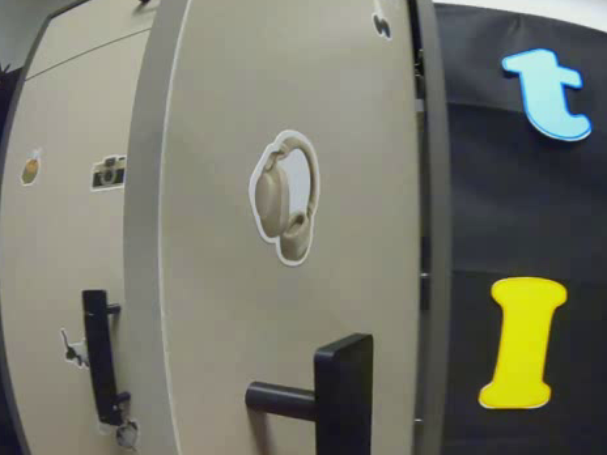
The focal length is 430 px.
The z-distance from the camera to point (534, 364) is 0.65 m.
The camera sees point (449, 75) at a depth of 0.74 m.
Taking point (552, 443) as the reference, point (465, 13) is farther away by 0.14 m.
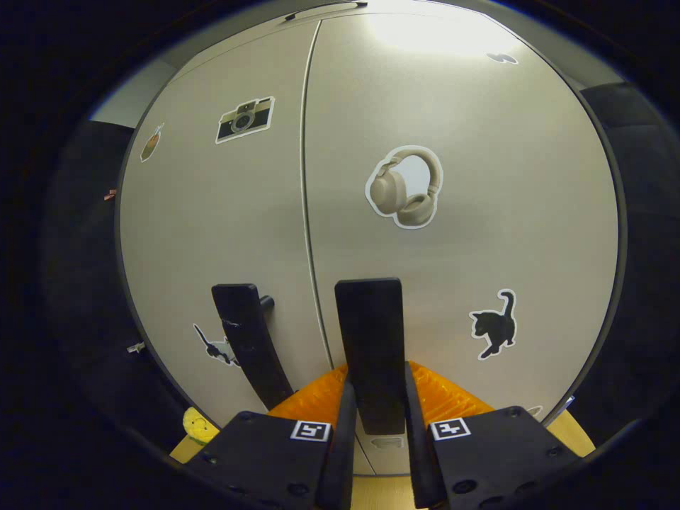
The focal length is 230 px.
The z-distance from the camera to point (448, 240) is 0.12 m.
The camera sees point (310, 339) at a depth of 0.14 m.
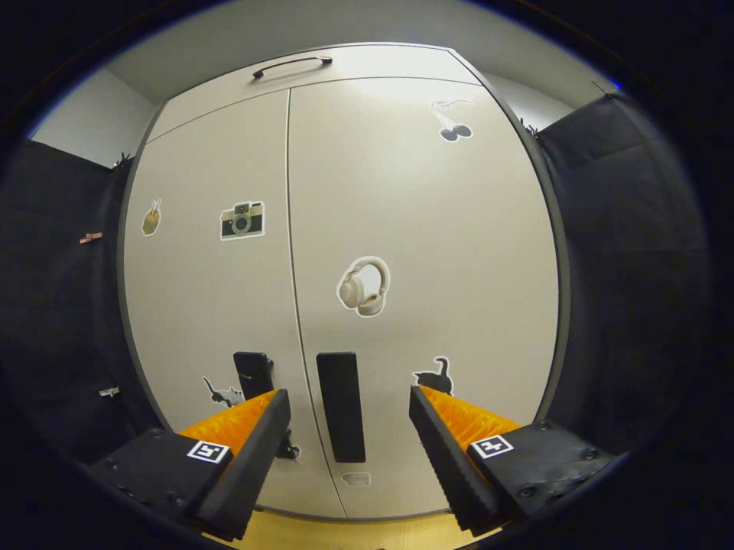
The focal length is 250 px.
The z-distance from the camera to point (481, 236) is 0.20 m.
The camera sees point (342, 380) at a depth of 0.17 m.
